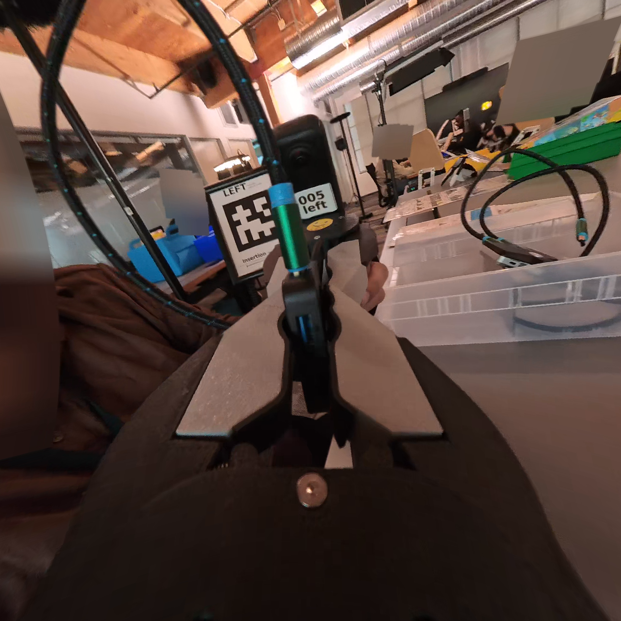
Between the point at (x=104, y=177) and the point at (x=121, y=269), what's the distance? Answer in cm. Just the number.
133.9
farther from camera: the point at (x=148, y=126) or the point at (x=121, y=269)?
point at (x=148, y=126)
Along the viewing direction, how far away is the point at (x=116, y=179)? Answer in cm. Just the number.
111.3
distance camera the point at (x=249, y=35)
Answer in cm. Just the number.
402.1
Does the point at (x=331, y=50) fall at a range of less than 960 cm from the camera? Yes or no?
yes
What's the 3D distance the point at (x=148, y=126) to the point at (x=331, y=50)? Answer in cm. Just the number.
346.5
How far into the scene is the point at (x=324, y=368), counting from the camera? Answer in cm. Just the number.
11.1
